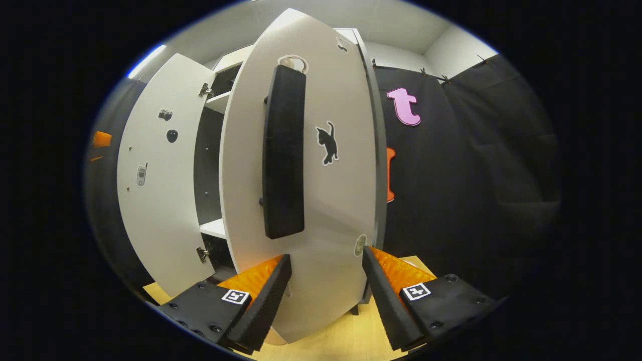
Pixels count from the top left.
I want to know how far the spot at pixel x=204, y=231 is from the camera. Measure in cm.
36.3 cm
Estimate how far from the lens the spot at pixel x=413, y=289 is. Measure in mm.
61 mm
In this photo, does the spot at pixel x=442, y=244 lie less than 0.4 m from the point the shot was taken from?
No
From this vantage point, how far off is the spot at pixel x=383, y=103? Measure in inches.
30.4 in
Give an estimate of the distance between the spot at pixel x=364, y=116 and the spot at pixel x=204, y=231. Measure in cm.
53.2 cm
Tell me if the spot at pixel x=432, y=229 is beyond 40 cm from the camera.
Yes
